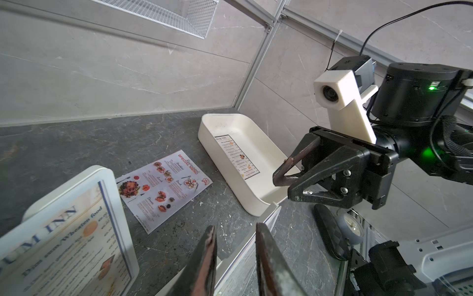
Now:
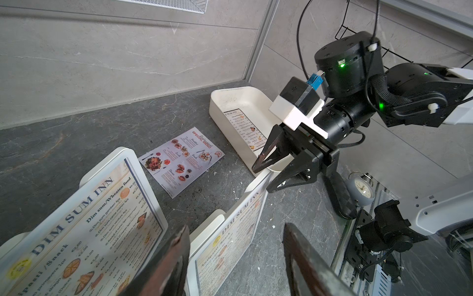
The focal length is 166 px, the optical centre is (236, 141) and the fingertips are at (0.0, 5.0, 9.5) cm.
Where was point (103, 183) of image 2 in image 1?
[62, 215]
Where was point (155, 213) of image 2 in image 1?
[125, 255]
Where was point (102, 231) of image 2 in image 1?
[45, 289]
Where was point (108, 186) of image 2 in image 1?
[68, 219]
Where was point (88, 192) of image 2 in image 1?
[35, 228]
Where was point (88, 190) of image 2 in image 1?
[37, 225]
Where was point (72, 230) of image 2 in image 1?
out of view
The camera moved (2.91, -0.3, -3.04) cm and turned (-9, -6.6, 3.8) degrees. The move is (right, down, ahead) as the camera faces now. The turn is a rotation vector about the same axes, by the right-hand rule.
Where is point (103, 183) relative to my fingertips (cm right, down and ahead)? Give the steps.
Same point in image 1: (62, 215)
Lens distortion: small
Corrected for the turn = (62, 215) rotated by (9, 6.6, -3.8) degrees = (109, 189)
Disparity in x = 109 - 103 = 6 px, too small to triangulate
Estimated depth: about 18.6 cm
Right of the camera: about -14.9 cm
Down from the camera: about 4.5 cm
Offset = (right, down, depth) - fingertips = (-14.9, 4.5, 18.6) - (0.0, 5.0, 9.5) = (-14.9, -0.5, 9.1) cm
Is that point where the fingertips would close? no
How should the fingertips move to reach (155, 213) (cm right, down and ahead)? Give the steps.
Same point in image 1: (125, 255)
Lens distortion: small
Corrected for the turn = (125, 255) rotated by (9, 6.6, -3.8) degrees = (164, 220)
Disparity in x = 164 - 155 = 9 px, too small to triangulate
Estimated depth: about 29.5 cm
Right of the camera: about -14.5 cm
Down from the camera: about 12.0 cm
Offset = (right, down, depth) - fingertips = (-14.5, 12.0, 29.5) - (0.0, 5.0, 9.5) = (-14.5, 7.0, 20.0) cm
Is that point where the fingertips would close? no
